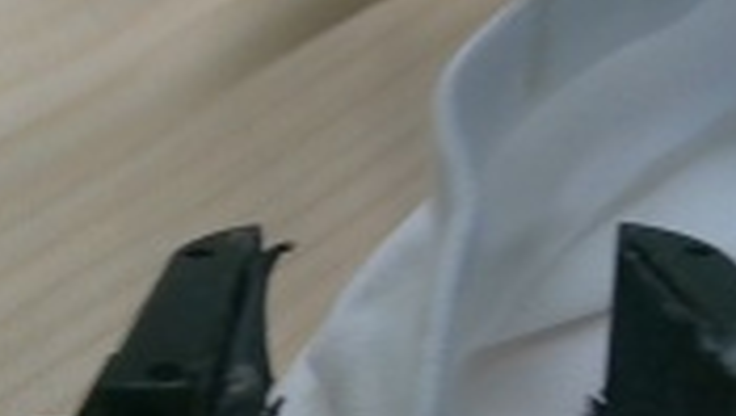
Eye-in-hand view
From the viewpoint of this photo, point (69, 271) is 167 mm away.
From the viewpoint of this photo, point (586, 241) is 177 mm away.
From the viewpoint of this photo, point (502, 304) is 169 mm away.
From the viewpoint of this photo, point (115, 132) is 183 mm away.
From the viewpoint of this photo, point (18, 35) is 193 mm away.
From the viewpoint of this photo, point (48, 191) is 175 mm away.
